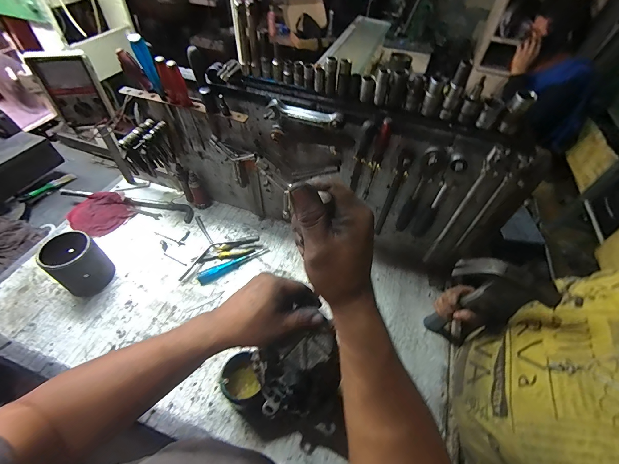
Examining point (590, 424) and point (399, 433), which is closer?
point (399, 433)

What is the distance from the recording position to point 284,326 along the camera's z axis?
37.7 centimetres

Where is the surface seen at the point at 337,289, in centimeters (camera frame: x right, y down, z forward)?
(2.6, 5.2, 27.1)

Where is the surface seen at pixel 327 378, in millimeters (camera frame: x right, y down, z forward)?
(25, 202, 408)

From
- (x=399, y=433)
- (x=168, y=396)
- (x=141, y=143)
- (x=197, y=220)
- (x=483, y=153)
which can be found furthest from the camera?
(x=197, y=220)

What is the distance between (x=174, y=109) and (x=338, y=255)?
2.188ft

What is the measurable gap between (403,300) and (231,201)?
606 millimetres

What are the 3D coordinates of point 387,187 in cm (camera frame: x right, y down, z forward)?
(18.2, -10.3, 68.6)

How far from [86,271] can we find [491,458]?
2.907ft

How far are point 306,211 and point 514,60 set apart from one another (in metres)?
1.608

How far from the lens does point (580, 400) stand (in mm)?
389

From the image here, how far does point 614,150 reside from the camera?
1251 millimetres

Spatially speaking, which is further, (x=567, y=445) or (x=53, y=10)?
(x=53, y=10)

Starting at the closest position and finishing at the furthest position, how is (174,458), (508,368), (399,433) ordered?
(399,433) < (174,458) < (508,368)

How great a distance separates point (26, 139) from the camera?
89.9 centimetres

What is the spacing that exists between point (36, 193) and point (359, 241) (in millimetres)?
1146

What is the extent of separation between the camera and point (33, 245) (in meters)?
0.843

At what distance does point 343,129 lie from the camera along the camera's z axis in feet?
1.967

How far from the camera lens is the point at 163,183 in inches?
39.27

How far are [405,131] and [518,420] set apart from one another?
0.507 m

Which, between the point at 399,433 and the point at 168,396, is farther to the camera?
the point at 168,396

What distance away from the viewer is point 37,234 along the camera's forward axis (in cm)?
87.5

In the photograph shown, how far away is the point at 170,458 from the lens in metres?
0.346
